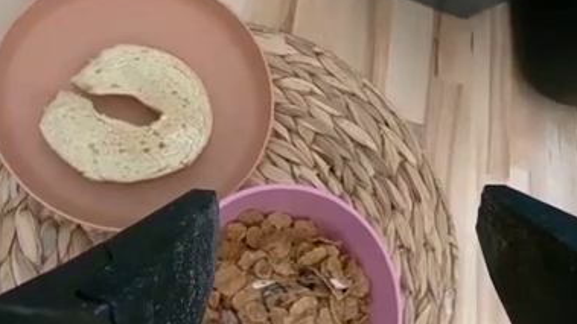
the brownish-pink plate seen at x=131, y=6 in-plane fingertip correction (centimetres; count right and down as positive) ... [-14.2, -0.2]
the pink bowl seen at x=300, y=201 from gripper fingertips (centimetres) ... 21.0
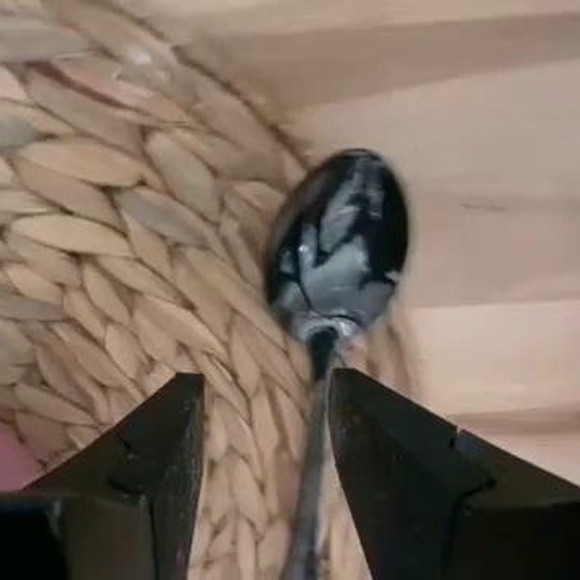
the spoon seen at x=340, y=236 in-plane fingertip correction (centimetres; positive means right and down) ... [2.4, -1.8]
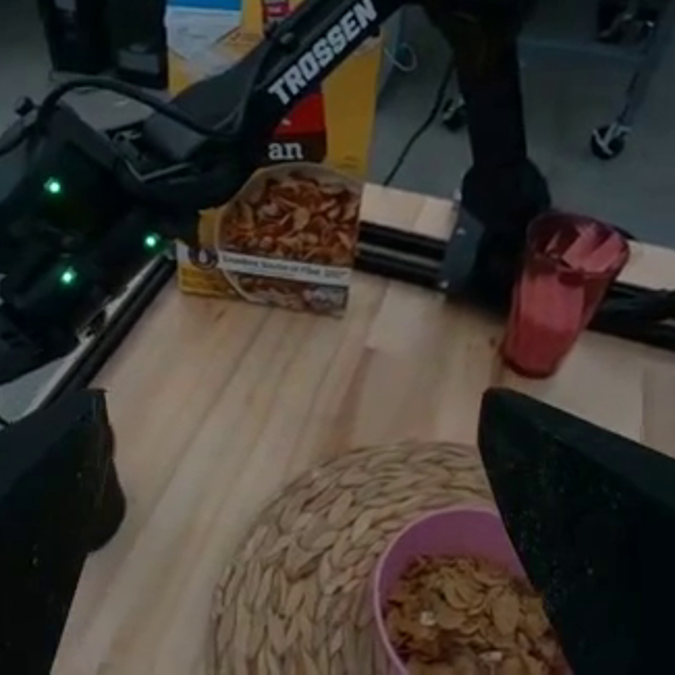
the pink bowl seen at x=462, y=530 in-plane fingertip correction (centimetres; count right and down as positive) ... [15.0, 27.4]
